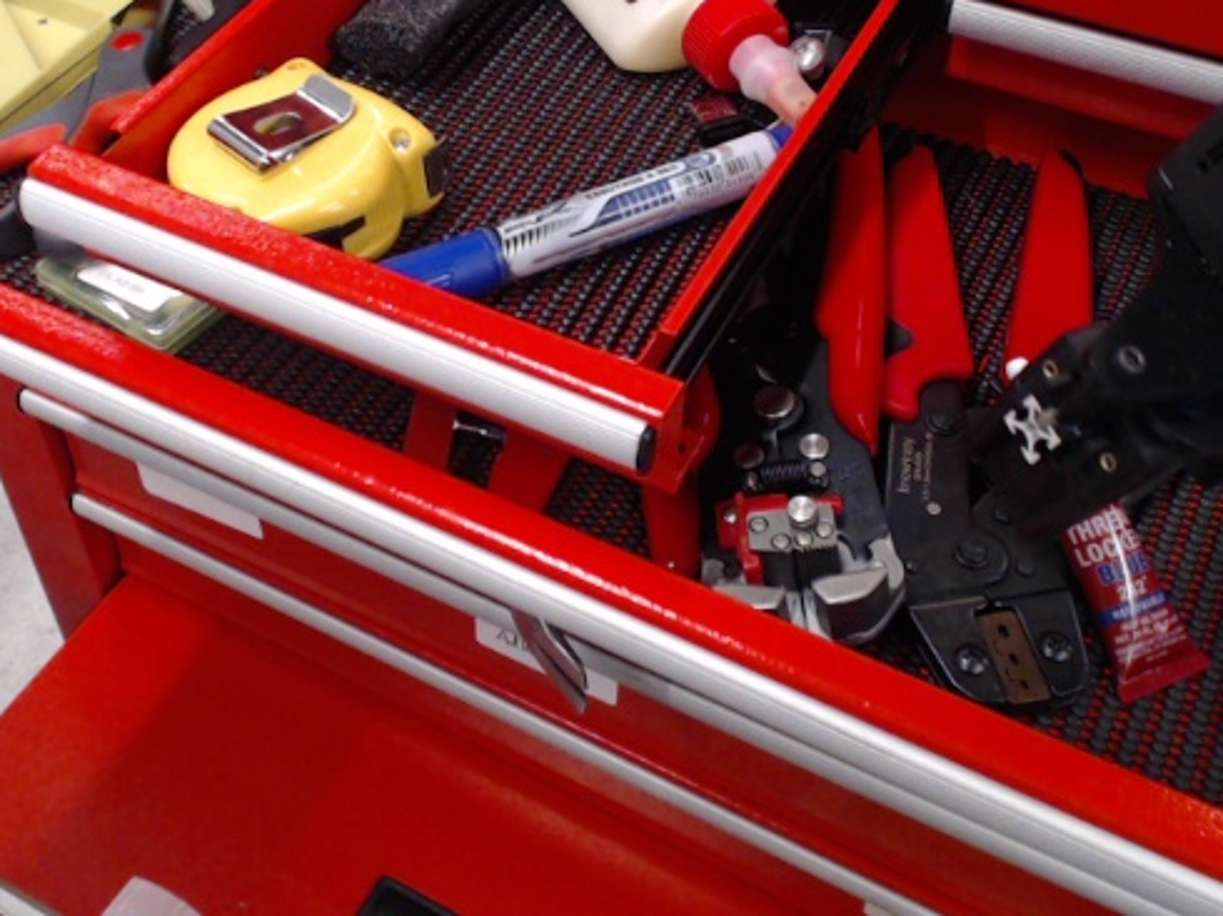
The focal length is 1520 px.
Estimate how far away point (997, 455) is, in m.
0.313
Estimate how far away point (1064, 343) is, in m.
0.276
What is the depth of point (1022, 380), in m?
0.288
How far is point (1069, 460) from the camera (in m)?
0.281
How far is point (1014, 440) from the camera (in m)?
0.307
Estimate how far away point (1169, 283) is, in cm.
27.0
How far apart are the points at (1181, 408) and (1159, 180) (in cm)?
4.3
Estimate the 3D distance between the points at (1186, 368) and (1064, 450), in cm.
2.7
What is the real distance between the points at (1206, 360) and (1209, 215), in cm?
3.0
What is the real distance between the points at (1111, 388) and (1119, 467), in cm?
2.2
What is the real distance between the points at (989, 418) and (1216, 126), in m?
0.070
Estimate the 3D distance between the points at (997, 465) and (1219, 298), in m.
0.060
